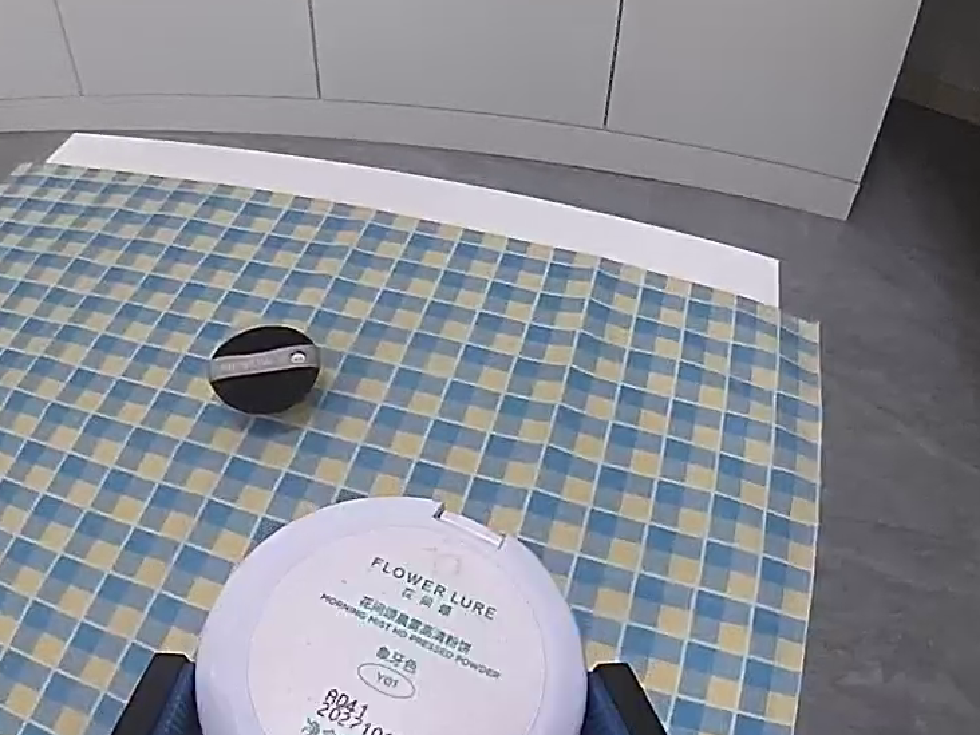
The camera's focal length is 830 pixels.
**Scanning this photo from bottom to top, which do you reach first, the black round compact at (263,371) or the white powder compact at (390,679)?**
the white powder compact

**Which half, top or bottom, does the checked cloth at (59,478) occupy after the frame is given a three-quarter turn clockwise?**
bottom

